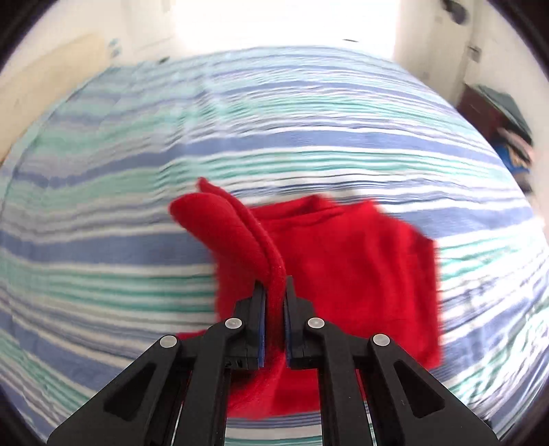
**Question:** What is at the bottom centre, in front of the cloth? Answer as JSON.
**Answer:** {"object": "black gripper"}

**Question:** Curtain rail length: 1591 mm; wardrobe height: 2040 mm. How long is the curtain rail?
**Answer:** The curtain rail is 1591 mm long.

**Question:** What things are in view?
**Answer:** A red folded cloth, a striped bed-like surface, and a black gripper holding up part of the red cloth.

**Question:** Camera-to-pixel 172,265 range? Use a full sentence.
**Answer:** In camera coordinates, pixel 172,265 has a depth of 10.0 inches.

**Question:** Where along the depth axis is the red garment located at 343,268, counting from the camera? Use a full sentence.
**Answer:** The range from the camera to the red garment located at 343,268 is 8.9 inches.

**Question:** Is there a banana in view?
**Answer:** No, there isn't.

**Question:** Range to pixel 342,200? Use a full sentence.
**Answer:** Pixel 342,200 appears at a camera distance of 11.5 inches.

